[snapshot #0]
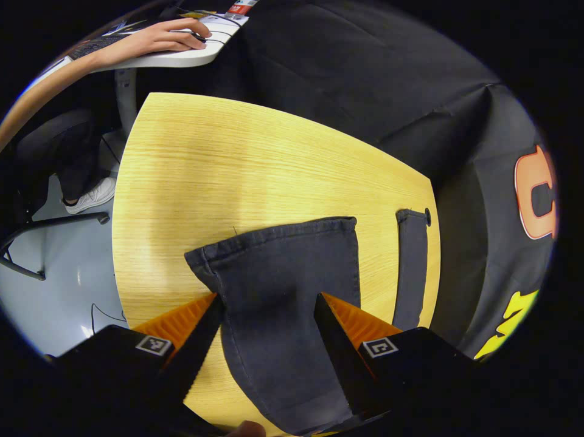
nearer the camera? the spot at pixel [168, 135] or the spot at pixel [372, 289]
The spot at pixel [168, 135]

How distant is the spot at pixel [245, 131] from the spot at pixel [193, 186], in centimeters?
About 9.0 cm

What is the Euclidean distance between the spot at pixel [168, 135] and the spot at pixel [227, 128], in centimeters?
About 6.1 cm

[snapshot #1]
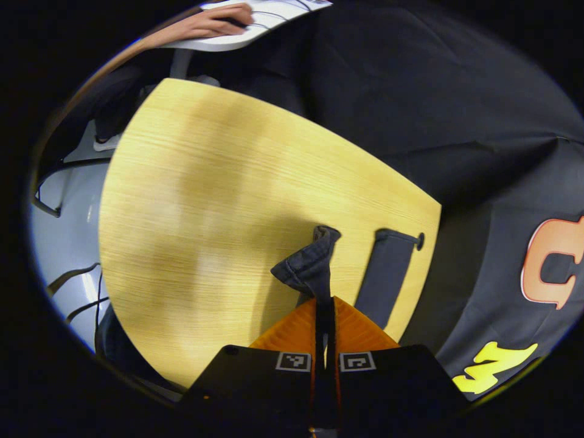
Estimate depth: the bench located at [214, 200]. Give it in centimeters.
About 19.7 cm

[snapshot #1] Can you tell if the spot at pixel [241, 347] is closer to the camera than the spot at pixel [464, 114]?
Yes

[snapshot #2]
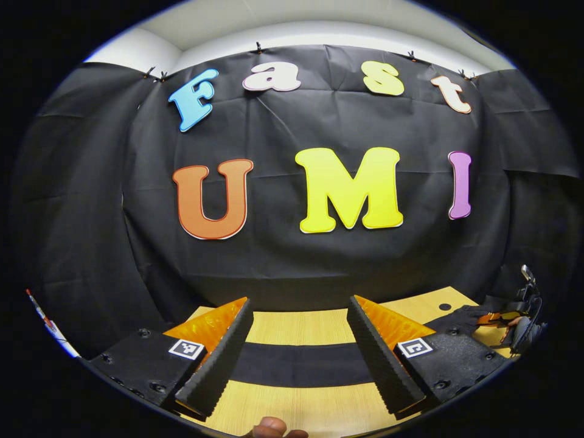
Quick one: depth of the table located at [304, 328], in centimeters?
About 57.5 cm

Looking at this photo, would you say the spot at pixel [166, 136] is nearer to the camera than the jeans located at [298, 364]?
No

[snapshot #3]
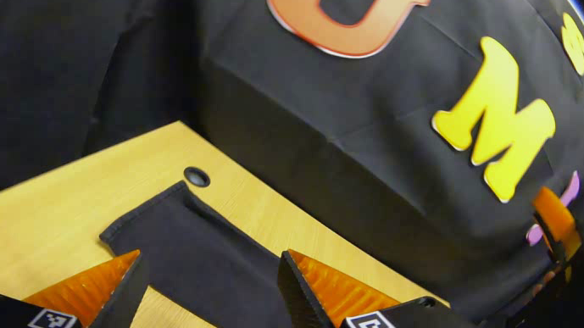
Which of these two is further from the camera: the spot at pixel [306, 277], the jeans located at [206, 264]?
The jeans located at [206, 264]

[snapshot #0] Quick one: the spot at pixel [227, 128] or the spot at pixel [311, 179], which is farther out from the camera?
The spot at pixel [311, 179]

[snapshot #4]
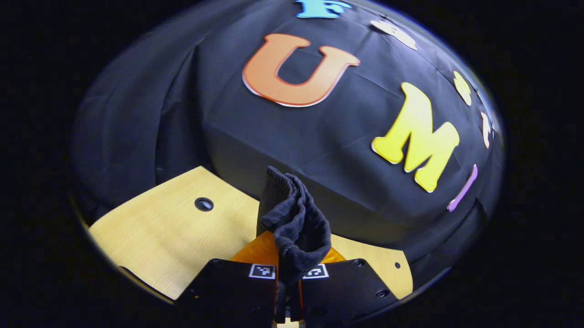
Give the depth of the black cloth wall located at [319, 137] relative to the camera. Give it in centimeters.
About 36.5 cm

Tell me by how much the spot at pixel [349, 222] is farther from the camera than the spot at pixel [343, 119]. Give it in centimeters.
About 11.2 cm

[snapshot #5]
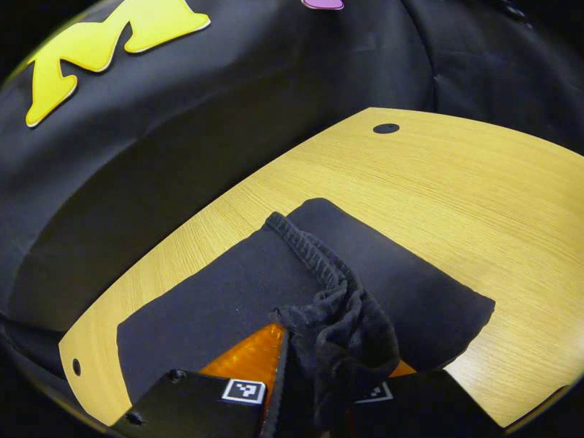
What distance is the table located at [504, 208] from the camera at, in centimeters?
About 17.6 cm

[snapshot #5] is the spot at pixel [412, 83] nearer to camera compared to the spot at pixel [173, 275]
No

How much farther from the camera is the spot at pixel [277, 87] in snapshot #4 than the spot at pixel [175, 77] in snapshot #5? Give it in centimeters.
7.5 cm

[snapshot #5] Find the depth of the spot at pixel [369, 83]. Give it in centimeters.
About 49.1 cm

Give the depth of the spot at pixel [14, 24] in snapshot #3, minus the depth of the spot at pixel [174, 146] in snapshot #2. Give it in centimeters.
-41.0 cm

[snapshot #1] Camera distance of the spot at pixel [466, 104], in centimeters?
About 28.0 cm

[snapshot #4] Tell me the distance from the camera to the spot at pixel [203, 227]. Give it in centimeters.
About 28.6 cm

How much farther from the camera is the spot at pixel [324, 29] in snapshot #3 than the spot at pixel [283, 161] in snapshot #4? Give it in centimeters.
9.4 cm

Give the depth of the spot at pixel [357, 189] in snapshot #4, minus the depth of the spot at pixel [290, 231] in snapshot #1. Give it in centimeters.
14.9 cm

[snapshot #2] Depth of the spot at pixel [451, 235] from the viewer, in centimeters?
About 54.8 cm

